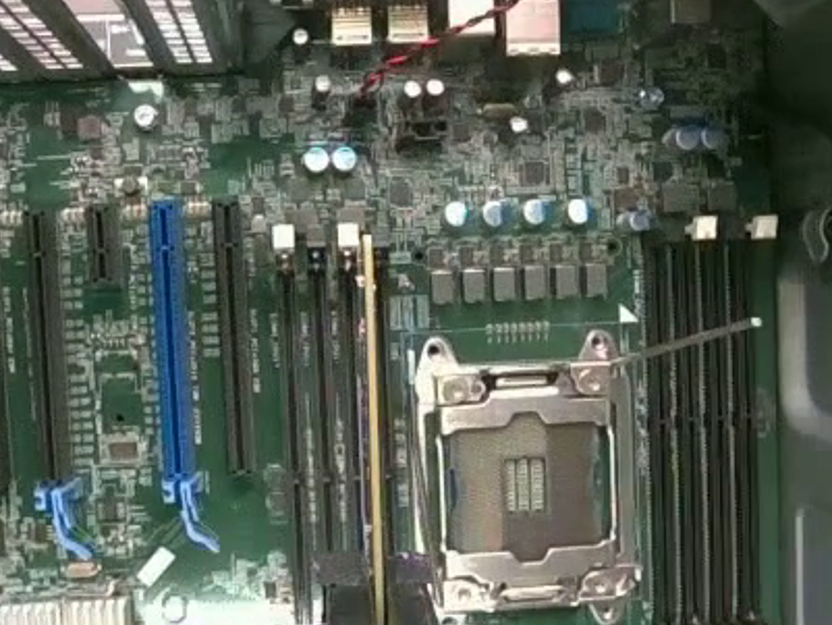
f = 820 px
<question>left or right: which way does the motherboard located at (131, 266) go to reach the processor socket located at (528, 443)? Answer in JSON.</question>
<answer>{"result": "right"}</answer>
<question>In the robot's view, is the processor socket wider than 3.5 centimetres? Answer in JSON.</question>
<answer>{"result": true}</answer>
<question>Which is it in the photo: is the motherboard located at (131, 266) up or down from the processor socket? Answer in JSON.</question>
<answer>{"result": "up"}</answer>
